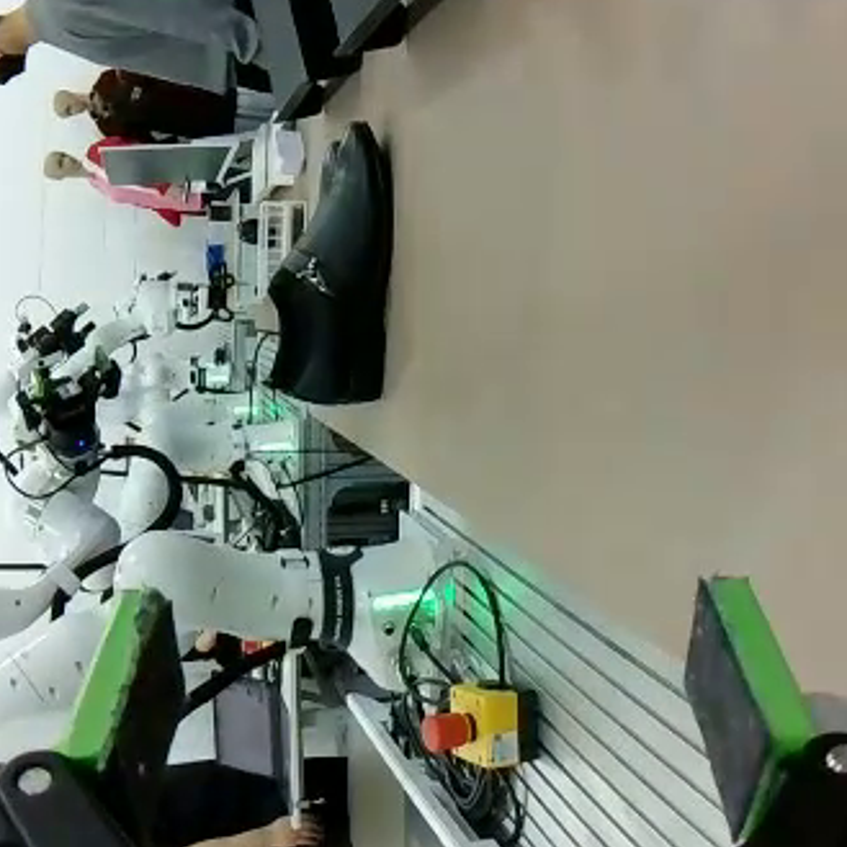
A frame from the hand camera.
The side-on shoe — how wide is it in reality, in cm? Answer in JSON.
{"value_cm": 9.8}
Give the true size of the side-on shoe along its longest axis. In cm, please. Answer in JSON.
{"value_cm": 26.1}
How far is the side-on shoe from me, looking through this camera, in cm? Answer in JSON.
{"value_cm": 85.8}
